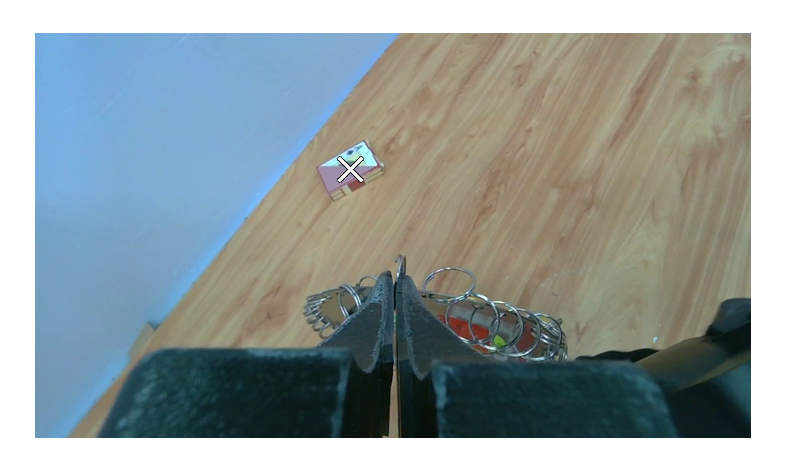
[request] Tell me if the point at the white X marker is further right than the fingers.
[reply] nope
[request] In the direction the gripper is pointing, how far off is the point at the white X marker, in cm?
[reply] about 35.3 centimetres
